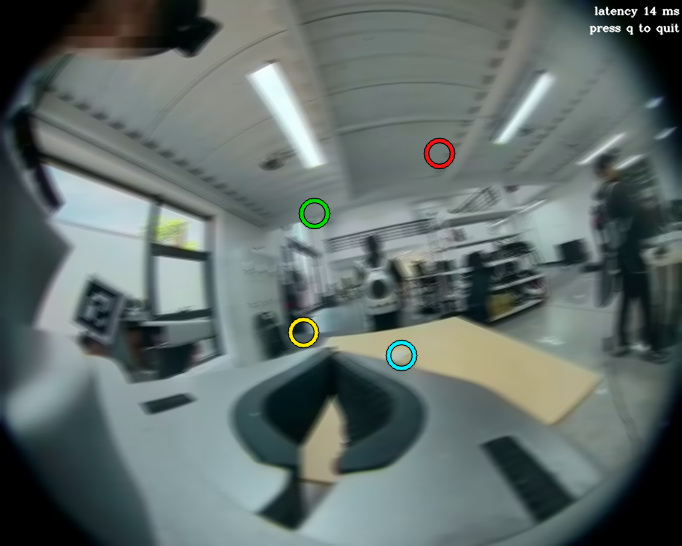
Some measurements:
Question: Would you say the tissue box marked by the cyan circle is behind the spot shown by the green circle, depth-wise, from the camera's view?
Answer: no

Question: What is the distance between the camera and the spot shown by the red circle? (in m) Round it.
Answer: around 1.9m

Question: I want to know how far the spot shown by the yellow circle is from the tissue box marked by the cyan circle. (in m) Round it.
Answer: around 2.9m

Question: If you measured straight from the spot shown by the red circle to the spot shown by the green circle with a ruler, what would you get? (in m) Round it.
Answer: around 2.4m

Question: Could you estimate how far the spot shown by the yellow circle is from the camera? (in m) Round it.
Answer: around 3.1m

